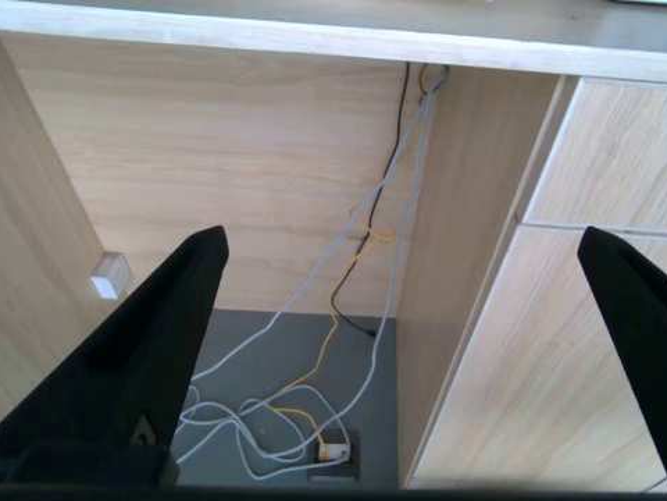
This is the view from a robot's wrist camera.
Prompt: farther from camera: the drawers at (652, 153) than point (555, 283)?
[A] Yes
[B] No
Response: [B]

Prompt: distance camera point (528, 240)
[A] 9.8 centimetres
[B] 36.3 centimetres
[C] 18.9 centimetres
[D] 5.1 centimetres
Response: [B]

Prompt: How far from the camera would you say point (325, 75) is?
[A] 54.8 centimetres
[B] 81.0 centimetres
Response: [B]

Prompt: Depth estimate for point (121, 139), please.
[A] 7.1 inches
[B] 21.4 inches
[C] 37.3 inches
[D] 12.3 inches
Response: [C]

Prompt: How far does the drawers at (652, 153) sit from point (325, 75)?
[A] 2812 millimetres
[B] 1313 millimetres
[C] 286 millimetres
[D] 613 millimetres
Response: [D]

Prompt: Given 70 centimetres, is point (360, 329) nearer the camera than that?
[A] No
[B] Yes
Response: [A]

